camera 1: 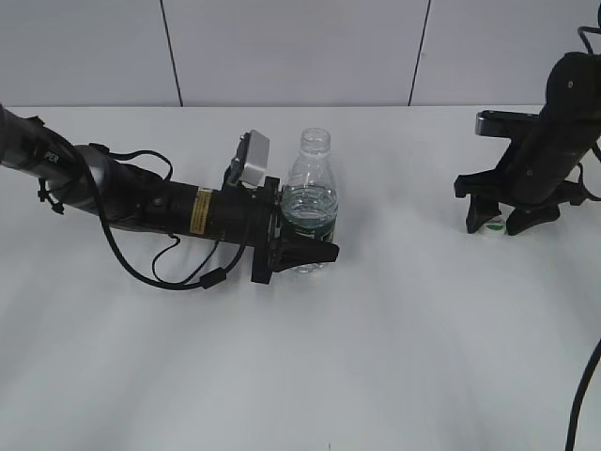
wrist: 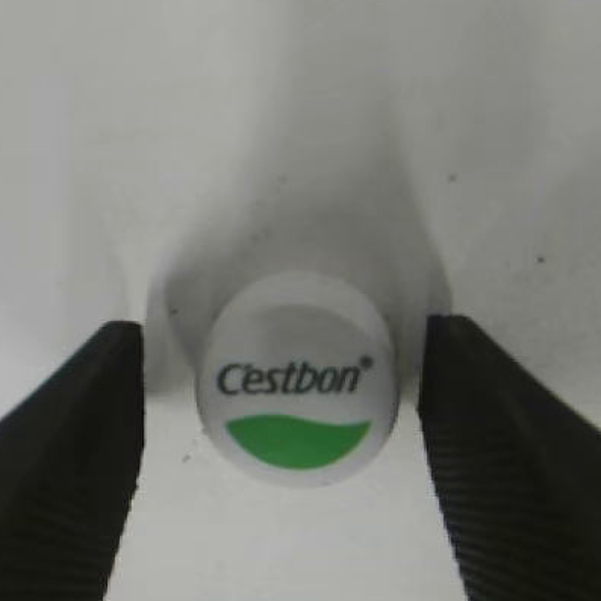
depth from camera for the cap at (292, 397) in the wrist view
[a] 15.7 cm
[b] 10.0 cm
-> [b]
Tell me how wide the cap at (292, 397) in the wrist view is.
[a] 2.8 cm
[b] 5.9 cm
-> [a]
